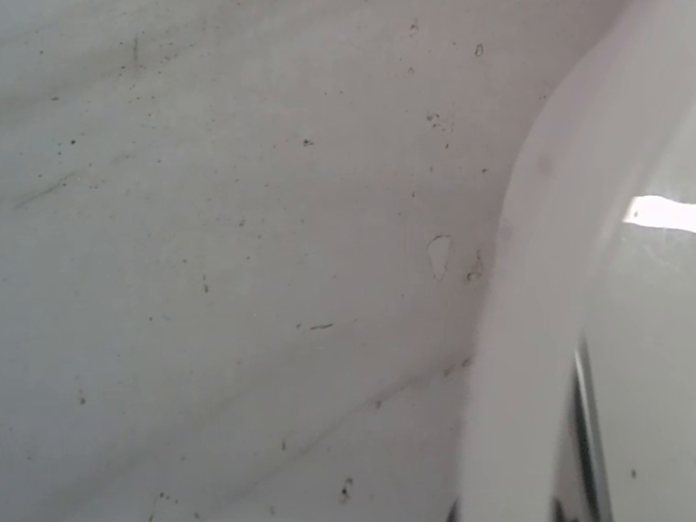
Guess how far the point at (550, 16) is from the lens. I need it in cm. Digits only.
18.4
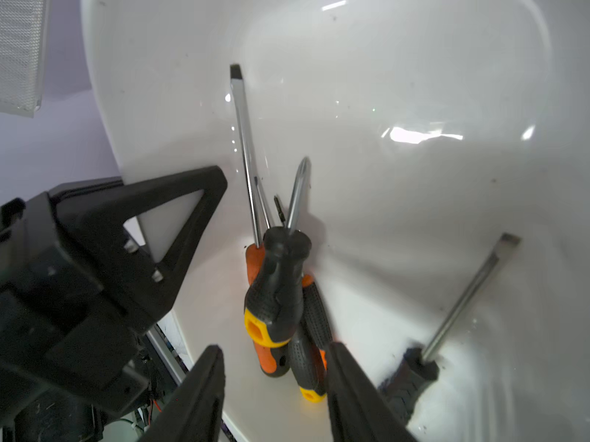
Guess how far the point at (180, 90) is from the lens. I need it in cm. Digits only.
11.7
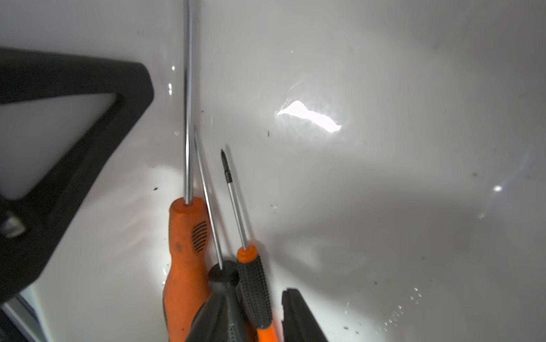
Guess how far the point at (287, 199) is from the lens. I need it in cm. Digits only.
10.6
